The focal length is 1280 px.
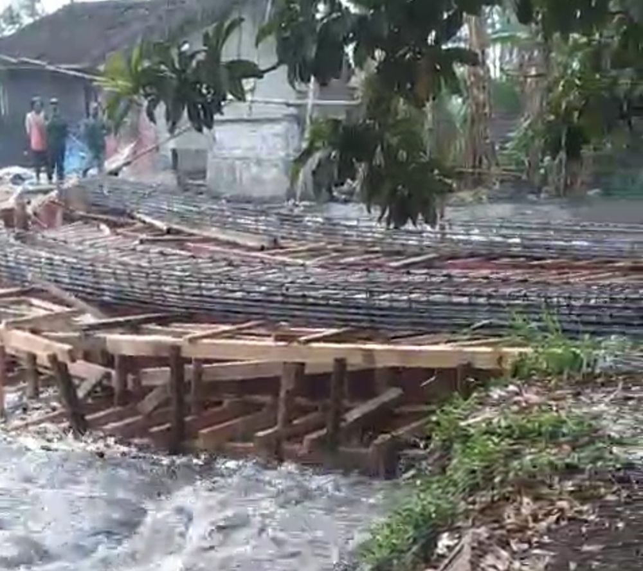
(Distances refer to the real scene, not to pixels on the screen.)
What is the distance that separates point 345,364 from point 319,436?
2.19 ft

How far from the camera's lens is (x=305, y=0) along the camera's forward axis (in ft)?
10.3

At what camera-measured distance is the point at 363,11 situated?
312 cm

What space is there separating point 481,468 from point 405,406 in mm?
4481

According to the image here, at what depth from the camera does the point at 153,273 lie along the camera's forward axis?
10133mm

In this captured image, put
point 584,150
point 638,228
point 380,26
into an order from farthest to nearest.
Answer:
1. point 638,228
2. point 584,150
3. point 380,26

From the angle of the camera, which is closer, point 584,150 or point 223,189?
point 584,150

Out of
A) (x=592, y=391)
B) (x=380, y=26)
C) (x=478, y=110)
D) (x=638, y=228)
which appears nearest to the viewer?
(x=380, y=26)

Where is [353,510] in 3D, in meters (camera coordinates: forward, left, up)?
(8.18, -0.21, -1.44)

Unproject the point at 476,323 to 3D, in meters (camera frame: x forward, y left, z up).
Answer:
(8.58, -1.04, -0.25)

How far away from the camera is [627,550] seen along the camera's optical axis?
12.4 ft

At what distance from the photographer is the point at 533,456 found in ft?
14.6

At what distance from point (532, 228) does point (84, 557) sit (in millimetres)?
6136

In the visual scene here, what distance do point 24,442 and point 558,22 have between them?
732 centimetres

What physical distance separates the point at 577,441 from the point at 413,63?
1.87m

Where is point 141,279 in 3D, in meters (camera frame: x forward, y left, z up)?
(10.12, 1.42, 0.05)

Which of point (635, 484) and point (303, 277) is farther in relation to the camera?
point (303, 277)

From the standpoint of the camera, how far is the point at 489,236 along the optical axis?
39.0ft

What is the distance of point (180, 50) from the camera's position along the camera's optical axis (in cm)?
321

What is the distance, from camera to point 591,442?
4.58 meters

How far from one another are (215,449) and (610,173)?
1135 cm

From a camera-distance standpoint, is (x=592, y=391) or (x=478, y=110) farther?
(x=478, y=110)

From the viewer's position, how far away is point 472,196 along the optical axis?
17781 mm
